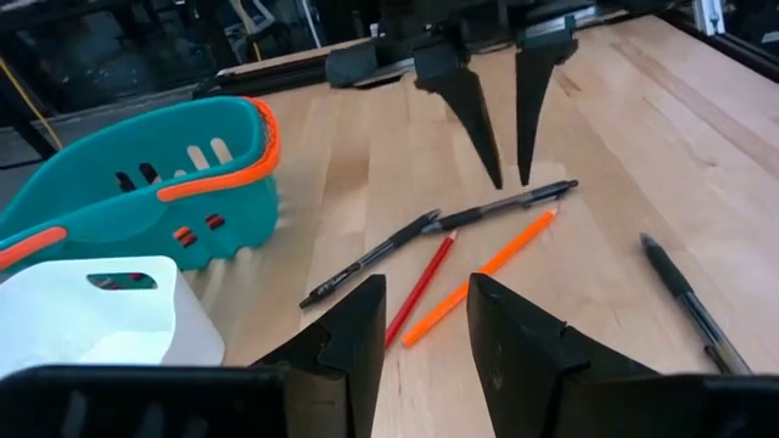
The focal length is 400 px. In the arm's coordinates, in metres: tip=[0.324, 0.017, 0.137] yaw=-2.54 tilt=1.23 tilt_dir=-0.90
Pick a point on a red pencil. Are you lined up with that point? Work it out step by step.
Red pencil: pixel (419, 286)
Spot straight below the gripper: below the picture
Error right in the picture: about -0.020 m
Error up in the picture: about 0.124 m
Picture right, in the arm's axes = (cos(yaw), sin(yaw)) = (cos(-2.54), sin(-2.54)) = (-0.824, -0.566)
Picture up, in the arm's axes = (-sin(yaw), cos(yaw)) = (0.566, -0.824)
Move = error right * picture right + error up * picture up = -0.020 * (-0.824, -0.566) + 0.124 * (0.566, -0.824) = (0.087, -0.091) m
Target = tip + move = (0.324, 0.017) + (0.087, -0.091) = (0.411, -0.074) m
Distance to move = sqrt(0.087^2 + (-0.091)^2) = 0.126 m
Lined up (within 0.02 m)? 0.126 >= 0.02, so no
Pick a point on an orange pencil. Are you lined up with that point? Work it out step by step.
Orange pencil: pixel (509, 251)
Spot straight below the gripper: below the picture
Error right in the picture: about 0.052 m
Error up in the picture: about 0.148 m
Picture right, in the arm's axes = (cos(yaw), sin(yaw)) = (cos(-2.54), sin(-2.54)) = (-0.824, -0.566)
Picture up, in the arm's axes = (-sin(yaw), cos(yaw)) = (0.566, -0.824)
Move = error right * picture right + error up * picture up = 0.052 * (-0.824, -0.566) + 0.148 * (0.566, -0.824) = (0.041, -0.151) m
Target = tip + move = (0.324, 0.017) + (0.041, -0.151) = (0.365, -0.134) m
Distance to move = sqrt(0.041^2 + (-0.151)^2) = 0.156 m
Lined up (within 0.02 m)? 0.156 >= 0.02, so no
